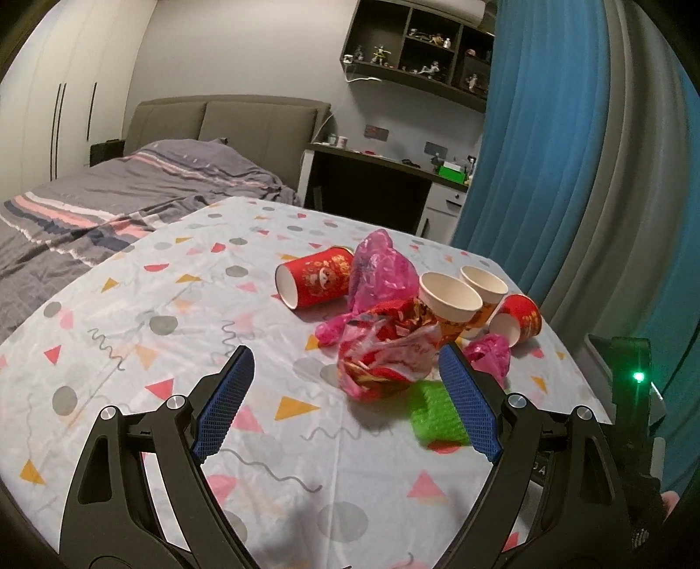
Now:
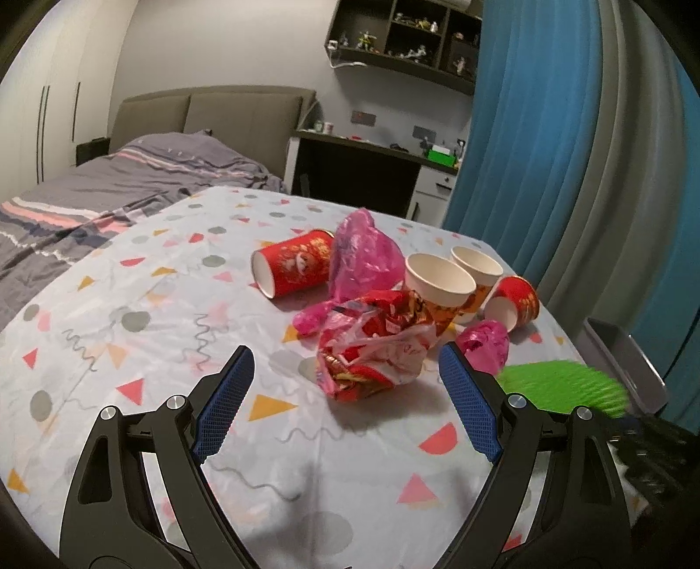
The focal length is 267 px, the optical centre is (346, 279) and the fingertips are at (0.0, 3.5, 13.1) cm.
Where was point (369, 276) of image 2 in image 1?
[386, 292]
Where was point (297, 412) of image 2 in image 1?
[319, 413]
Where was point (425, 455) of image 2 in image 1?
[433, 454]
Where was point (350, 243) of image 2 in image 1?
[370, 262]
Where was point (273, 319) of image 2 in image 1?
[296, 328]
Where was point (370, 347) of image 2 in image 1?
[385, 350]
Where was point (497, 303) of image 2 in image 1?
[502, 319]
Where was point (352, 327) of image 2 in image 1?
[367, 335]
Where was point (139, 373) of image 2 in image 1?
[169, 374]
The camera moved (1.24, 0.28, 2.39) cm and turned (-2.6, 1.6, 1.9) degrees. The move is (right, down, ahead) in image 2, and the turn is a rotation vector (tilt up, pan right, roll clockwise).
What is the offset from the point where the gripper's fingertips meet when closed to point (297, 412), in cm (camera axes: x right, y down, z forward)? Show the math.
In image 1: (319, 413)
Lens distortion: too large to triangulate
Depth ≈ 17.7 cm
Right of the camera ≈ -3.6 cm
Down from the camera ≈ 9.7 cm
Offset = (right, down, depth) - fingertips = (-3.6, 9.7, 17.7) - (0.0, 3.5, 13.1) = (-3.6, 6.2, 4.6) cm
Would closing now pinch that exact spot? no
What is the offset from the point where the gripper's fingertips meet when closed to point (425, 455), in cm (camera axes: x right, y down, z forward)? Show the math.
In image 1: (433, 454)
Lens distortion: too large to triangulate
Depth ≈ 15.9 cm
Right of the camera ≈ 5.8 cm
Down from the camera ≈ 12.9 cm
Offset = (right, down, depth) - fingertips = (5.8, 12.9, 15.9) - (0.0, 3.5, 13.1) = (5.8, 9.4, 2.8) cm
Would closing now pinch that exact spot? no
